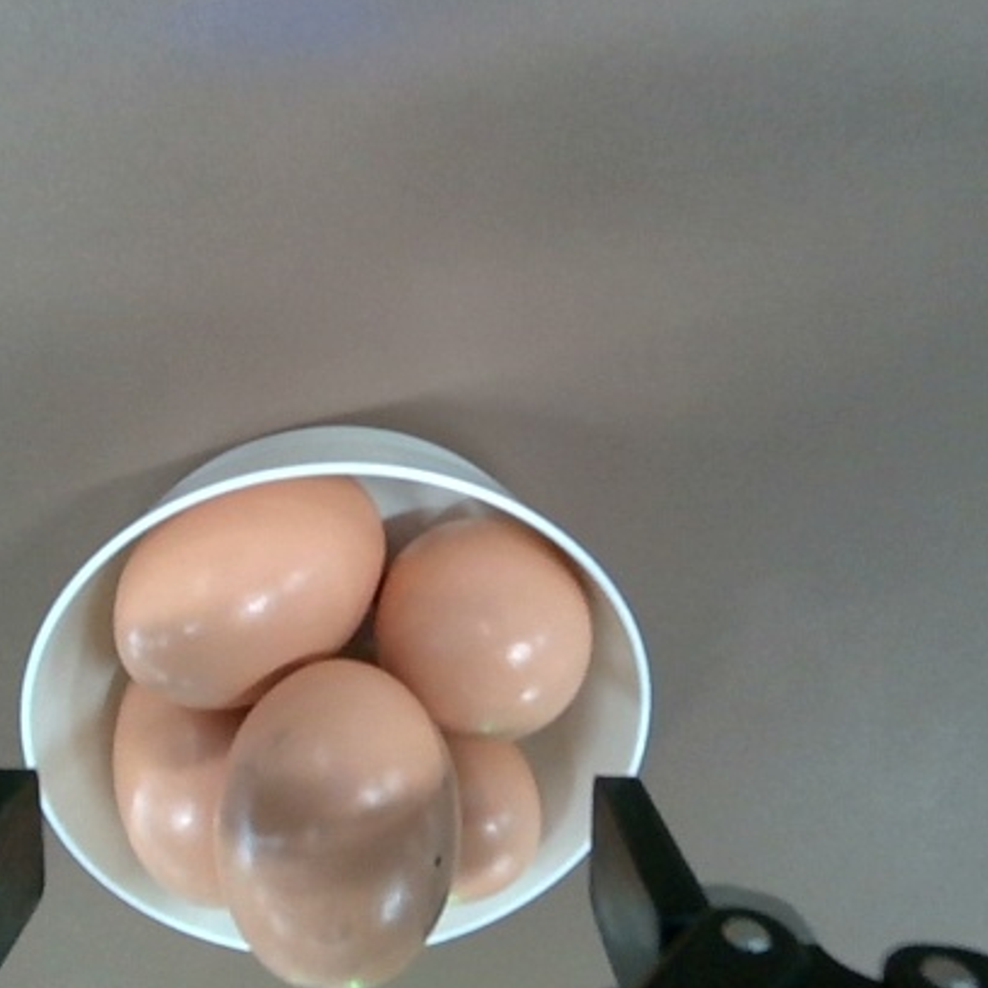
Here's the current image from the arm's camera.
### Which side should I shove the egg located at column 248, row 584 from, right or left, so it slides out of the frame across the more distant side edge?
Left

### If the goal is to get the egg located at column 248, row 584 nearer the photo's vertical midline, should I tap its right or left side?
Left

